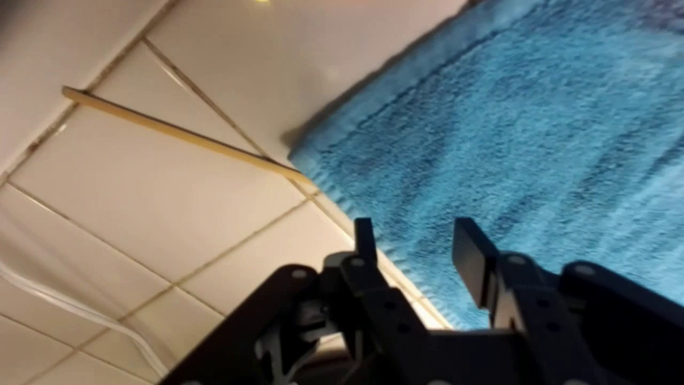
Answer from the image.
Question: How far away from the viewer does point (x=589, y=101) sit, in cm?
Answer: 17.9

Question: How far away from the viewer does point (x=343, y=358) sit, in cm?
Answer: 30.3

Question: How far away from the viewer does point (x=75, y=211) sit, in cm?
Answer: 21.3

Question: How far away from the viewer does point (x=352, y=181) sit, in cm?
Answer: 19.9

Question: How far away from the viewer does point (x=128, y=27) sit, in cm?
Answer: 15.6

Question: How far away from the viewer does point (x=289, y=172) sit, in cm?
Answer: 20.1

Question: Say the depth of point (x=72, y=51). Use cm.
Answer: 16.1

